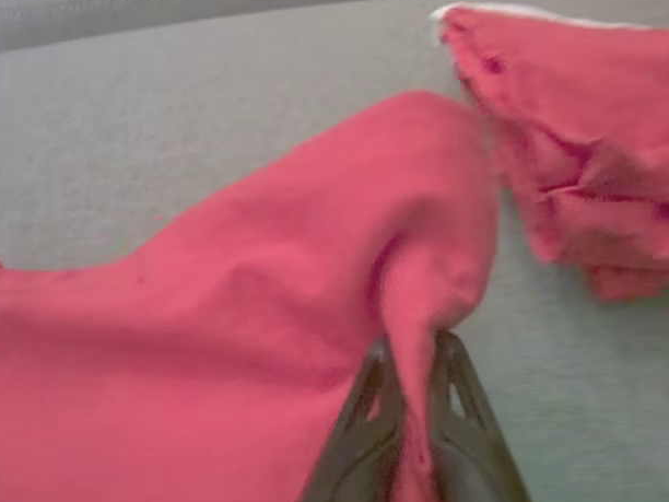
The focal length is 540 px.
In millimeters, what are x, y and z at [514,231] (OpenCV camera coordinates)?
(70, -8, 206)

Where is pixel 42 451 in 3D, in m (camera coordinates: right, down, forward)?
(-0.079, 0.054, 0.151)

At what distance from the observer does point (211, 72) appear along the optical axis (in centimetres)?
30.4

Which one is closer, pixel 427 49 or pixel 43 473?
pixel 43 473

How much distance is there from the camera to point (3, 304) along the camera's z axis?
176 mm

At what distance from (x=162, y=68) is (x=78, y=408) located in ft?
0.701

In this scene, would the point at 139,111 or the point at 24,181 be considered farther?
the point at 139,111

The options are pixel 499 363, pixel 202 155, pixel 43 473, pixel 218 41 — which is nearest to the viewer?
pixel 43 473

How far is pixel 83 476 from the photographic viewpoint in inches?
5.57

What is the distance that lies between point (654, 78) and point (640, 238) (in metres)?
0.088

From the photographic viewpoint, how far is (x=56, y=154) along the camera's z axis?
0.272m

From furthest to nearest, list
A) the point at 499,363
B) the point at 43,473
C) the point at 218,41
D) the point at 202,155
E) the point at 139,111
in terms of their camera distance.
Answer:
the point at 218,41 > the point at 139,111 > the point at 202,155 > the point at 499,363 > the point at 43,473

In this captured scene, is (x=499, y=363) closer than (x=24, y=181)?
Yes

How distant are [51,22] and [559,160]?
1.566 ft

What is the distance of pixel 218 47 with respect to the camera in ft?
1.067

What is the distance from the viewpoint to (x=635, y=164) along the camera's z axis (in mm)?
142

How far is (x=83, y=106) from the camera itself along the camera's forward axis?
0.297 metres

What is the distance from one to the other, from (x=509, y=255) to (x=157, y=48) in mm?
240

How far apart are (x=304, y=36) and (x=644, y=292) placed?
0.235 metres

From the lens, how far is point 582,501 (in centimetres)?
14.7

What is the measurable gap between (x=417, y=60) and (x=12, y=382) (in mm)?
228

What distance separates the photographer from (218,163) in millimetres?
251

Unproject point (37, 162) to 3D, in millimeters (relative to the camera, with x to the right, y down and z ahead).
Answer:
(-135, -40, 271)
